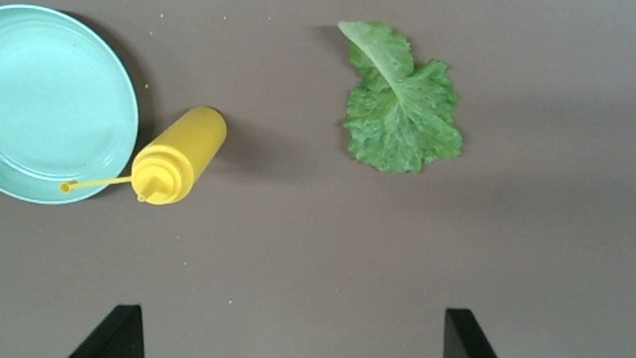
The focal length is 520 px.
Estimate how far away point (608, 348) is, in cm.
58.4
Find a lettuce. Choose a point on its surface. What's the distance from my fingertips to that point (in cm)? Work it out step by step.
Where the fingertips would meet: pixel (298, 320), depth: about 16.4 cm
Lettuce: pixel (402, 101), depth: about 49.6 cm
Ahead = object depth - fingertip depth = 49.6 - 16.4 = 33.2 cm
Right of the fingertips: about 7.8 cm
Down from the fingertips: about -8.9 cm
Straight-line distance = sqrt(ahead^2 + right^2 + down^2) = sqrt(33.2^2 + 7.8^2 + (-8.9)^2) = 35.2 cm
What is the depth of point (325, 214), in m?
0.547
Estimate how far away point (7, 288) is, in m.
0.580
